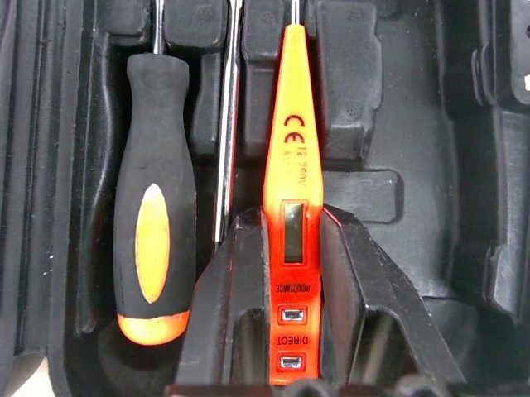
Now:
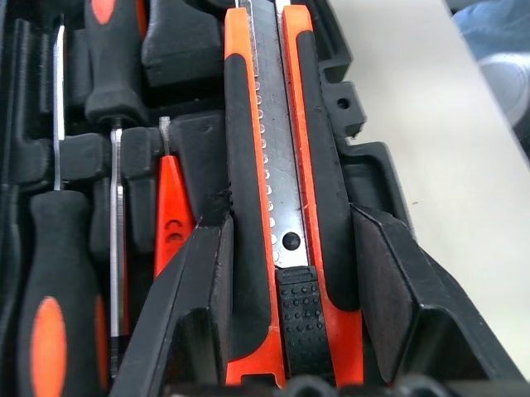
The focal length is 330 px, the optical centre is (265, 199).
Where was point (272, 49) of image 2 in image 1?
out of view
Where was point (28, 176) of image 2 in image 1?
[123, 25]
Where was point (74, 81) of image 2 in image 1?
out of view
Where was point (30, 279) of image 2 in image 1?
[128, 160]
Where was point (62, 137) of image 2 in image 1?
out of view
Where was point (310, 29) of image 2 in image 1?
out of view
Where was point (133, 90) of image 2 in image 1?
out of view
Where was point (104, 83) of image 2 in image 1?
out of view
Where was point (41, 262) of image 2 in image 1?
[142, 142]
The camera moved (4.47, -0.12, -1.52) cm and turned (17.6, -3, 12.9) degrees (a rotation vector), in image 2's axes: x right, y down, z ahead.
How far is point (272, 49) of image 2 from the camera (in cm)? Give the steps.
Same point in image 1: out of view, so can't triangulate
Depth by eye ≈ 11.0 cm
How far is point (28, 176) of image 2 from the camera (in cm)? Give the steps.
Same point in image 1: (123, 25)
Lens distortion: small
Without the rotation = (123, 25) rotated by (-17.6, 3, -12.9) degrees = (134, 170)
Parallax in x = 134 − 28 = 106 px
Pixels from centre = 134 − 265 = -131 px
Depth = (focal length × move right − pixels from centre × move ahead) ÷ parallax = (330 × 4.47 − (-131) × (-1.52)) ÷ 106 = (1475.1 − 199.12) ÷ 106 = 1275.98 ÷ 106 = 12.0 cm
